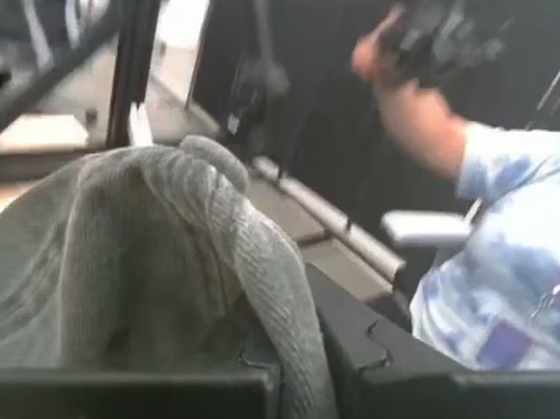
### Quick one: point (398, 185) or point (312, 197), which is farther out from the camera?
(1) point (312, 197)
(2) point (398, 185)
1

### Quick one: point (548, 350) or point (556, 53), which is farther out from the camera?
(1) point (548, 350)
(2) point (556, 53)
2

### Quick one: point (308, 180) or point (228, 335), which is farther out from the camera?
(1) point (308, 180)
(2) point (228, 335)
1

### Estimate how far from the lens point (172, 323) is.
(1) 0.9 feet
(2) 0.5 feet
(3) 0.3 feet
3

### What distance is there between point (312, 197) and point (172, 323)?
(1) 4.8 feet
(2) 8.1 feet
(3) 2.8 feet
2

